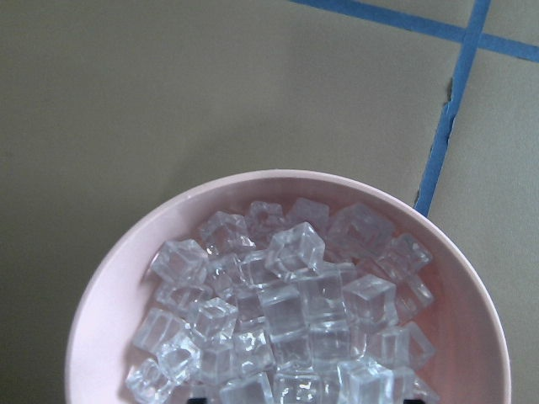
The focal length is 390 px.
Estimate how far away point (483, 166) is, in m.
0.261
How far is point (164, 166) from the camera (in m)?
0.273
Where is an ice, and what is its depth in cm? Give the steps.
Location: (180, 261)
Edges: (150, 263), (207, 261)
Size in pixels = √((207 - 150)² + (263 - 261)²) = 57 px
True size ≈ 3.1 cm
Depth = focal length · true size / size in pixels = 390 · 3.1 / 57 = 21.2 cm
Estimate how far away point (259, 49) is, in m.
0.266
